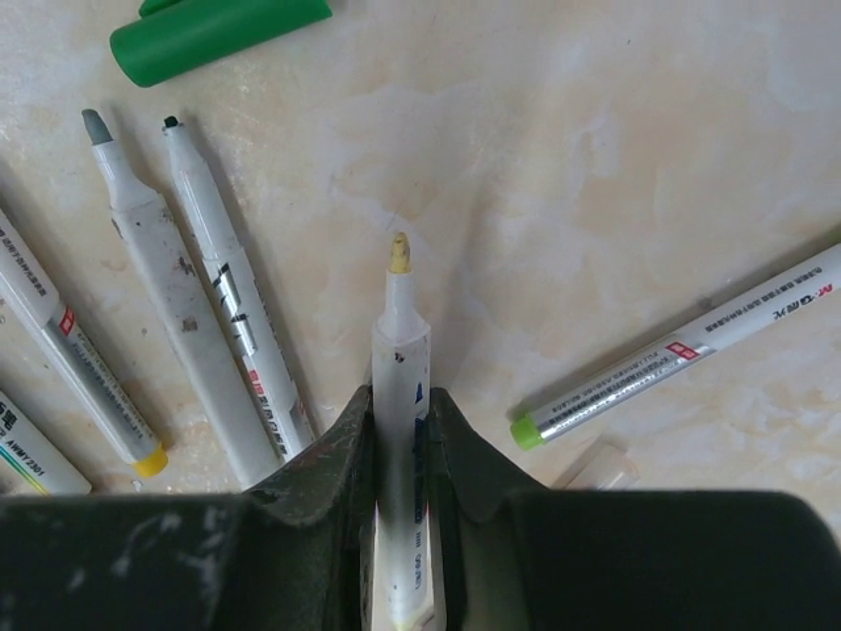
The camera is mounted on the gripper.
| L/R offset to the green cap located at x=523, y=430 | right by 0.03 meters |
